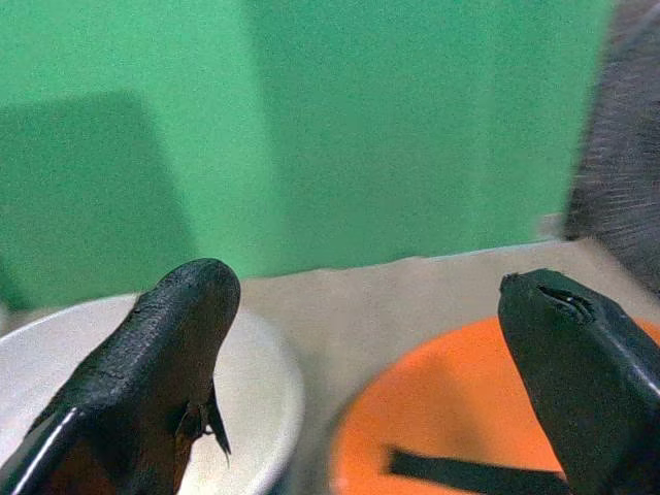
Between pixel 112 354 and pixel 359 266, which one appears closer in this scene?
pixel 112 354

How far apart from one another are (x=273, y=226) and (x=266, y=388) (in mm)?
162

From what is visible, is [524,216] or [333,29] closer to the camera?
[333,29]

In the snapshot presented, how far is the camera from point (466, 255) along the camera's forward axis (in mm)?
397

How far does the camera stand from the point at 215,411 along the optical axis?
90 millimetres

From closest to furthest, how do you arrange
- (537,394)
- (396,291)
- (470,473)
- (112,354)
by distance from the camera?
(112,354)
(537,394)
(470,473)
(396,291)

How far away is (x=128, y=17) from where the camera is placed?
270mm

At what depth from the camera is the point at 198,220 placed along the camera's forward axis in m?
0.353

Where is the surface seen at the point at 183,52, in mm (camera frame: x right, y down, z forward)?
(-103, -134, 283)

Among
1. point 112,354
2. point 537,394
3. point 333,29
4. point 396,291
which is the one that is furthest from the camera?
point 396,291

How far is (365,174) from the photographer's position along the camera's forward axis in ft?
1.124

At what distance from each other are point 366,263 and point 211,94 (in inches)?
7.59

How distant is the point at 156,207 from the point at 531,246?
0.337 meters

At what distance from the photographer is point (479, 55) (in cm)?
29.9

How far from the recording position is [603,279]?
14.19 inches

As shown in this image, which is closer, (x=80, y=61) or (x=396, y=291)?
(x=80, y=61)

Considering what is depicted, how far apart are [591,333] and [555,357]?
0.011 meters

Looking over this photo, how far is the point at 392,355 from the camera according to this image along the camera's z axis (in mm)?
310

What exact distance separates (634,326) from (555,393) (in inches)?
0.76

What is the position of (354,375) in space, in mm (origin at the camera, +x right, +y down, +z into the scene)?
(13, 88, 297)

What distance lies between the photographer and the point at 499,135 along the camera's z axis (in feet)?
1.095

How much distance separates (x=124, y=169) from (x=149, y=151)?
0.086 feet

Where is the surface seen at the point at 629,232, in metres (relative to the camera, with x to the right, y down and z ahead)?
(0.372, -0.023, 0.533)
